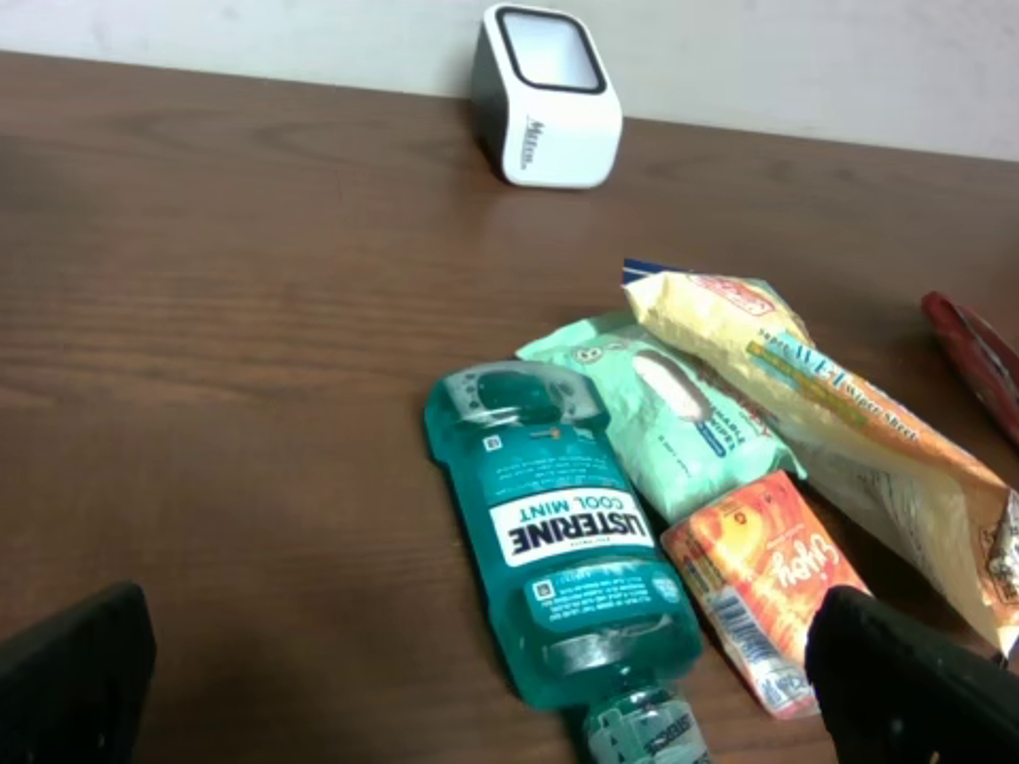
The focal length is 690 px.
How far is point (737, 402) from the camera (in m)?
0.303
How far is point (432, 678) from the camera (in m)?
0.226
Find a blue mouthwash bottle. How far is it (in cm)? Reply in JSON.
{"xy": [586, 603], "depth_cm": 21.3}
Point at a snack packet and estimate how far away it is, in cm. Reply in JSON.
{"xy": [907, 484], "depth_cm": 25.3}
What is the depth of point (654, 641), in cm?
21.4
